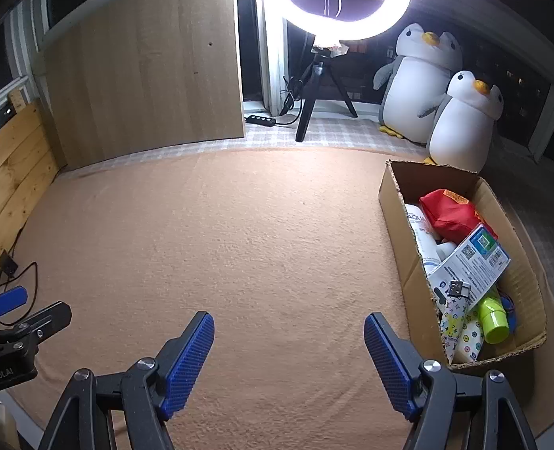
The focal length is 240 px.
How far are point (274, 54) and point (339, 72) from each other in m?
0.181

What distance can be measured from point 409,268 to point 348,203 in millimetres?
138

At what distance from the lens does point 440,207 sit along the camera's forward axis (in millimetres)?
244

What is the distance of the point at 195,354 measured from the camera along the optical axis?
84mm

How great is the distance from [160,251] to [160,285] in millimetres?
52

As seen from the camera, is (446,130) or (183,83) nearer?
(446,130)

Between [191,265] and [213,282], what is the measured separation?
0.040 meters

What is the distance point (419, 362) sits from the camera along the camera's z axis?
65mm

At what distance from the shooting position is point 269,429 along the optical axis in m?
0.159

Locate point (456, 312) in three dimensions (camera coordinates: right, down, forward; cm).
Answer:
(16.0, 7.4, 16.5)

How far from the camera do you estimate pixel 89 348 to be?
0.208 meters

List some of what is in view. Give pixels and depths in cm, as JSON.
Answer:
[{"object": "lime-green bottle", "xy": [492, 318], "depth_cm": 14.3}, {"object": "red pouch", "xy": [451, 213], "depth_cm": 23.3}, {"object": "patterned packet", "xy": [459, 328], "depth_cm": 15.8}]

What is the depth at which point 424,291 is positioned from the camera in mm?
181

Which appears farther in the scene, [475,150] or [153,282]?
[475,150]

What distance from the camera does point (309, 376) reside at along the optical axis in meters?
0.190

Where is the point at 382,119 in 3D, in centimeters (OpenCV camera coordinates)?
(23.2, -24.3, 48.0)

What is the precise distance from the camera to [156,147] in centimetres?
49.6

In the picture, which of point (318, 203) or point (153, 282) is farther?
point (318, 203)
